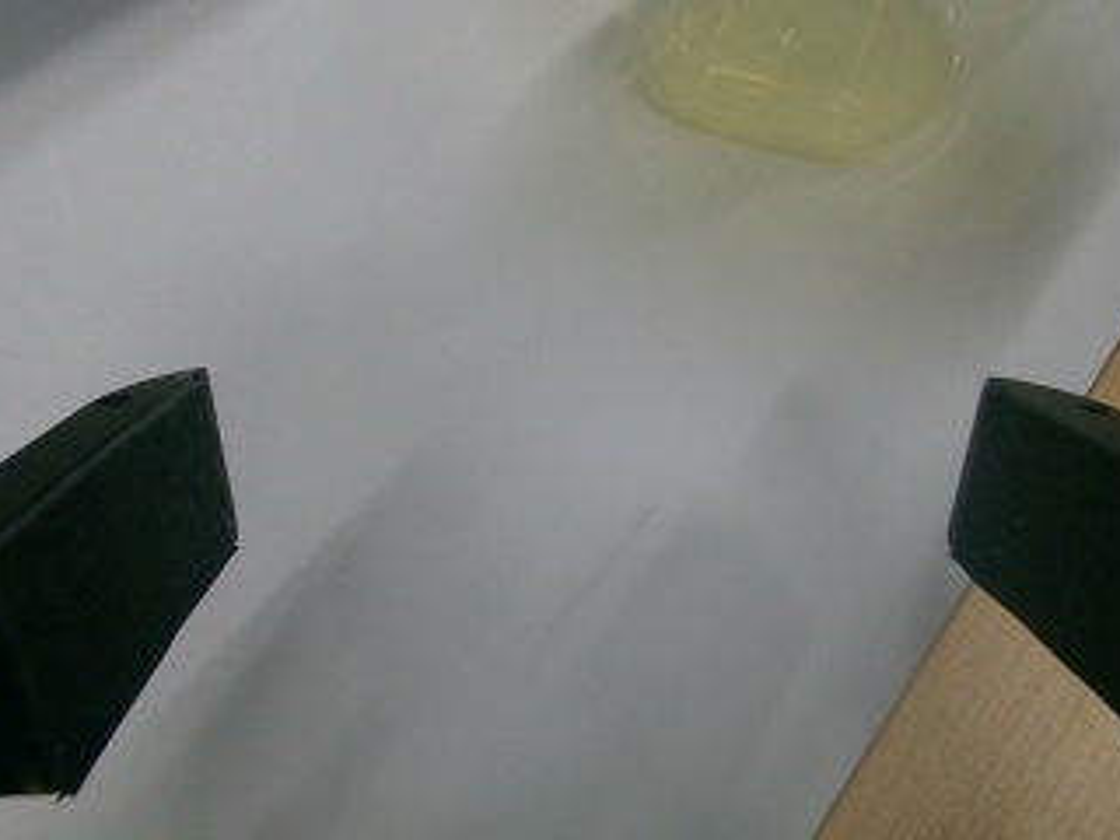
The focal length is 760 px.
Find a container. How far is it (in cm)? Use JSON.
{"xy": [799, 71], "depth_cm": 17.1}
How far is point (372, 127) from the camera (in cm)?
16.1
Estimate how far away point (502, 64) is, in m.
0.170
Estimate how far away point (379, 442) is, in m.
0.129
